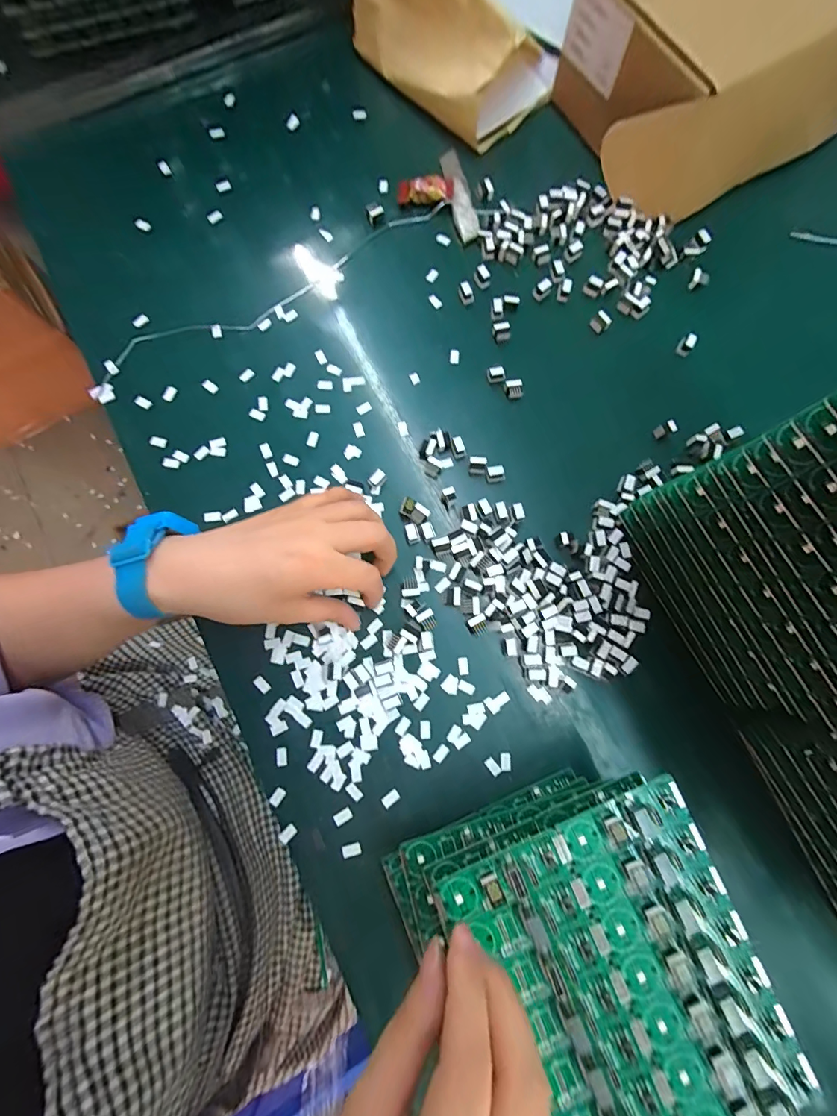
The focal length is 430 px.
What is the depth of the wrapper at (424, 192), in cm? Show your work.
Endpoints: (397, 192), (452, 190)
Physical size ≈ 4.9 cm
Apparent size = √((452 - 397)² + (192 - 190)²) = 55 px
Depth = focal length × physical size / apparent size = 430 × 4.9 / 55 = 38.3 cm
